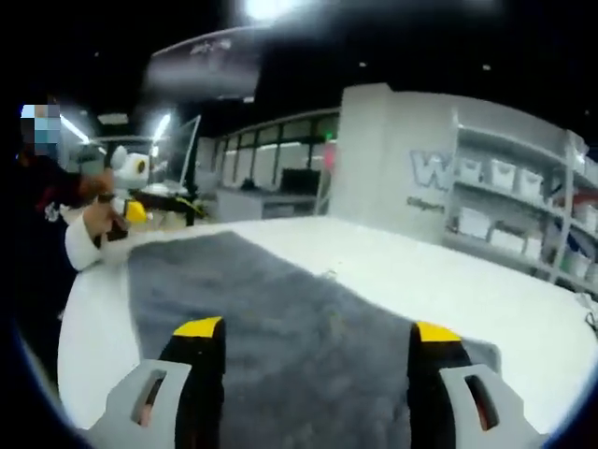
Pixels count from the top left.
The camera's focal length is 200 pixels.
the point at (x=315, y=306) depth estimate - 11.4 inches
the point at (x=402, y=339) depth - 8.8 inches
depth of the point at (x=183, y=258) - 14.4 inches
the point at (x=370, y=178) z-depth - 110.7 inches
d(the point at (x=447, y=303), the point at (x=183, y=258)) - 22.3 inches
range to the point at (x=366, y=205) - 116.0 inches
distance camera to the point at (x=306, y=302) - 11.7 inches
